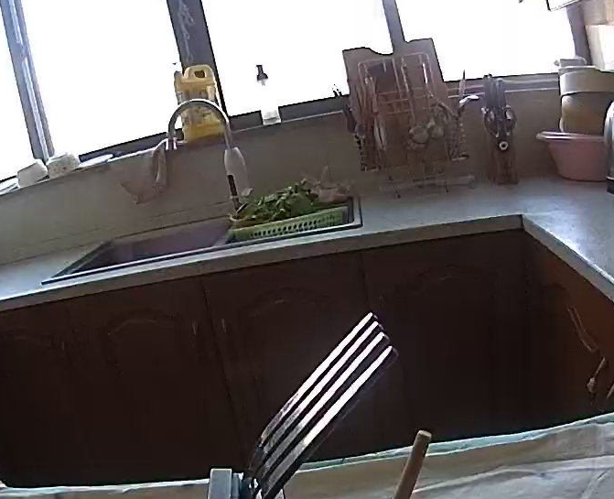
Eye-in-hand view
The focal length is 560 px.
How much farther the spot at 380,1 is than the spot at 378,237 from the camera: 0.57 meters.
Comparing how far the spot at 491,163 and the spot at 453,273 are from the camera, the nearer is the spot at 453,273.
In camera coordinates, the spot at 268,223 has a depth of 1.33 meters.
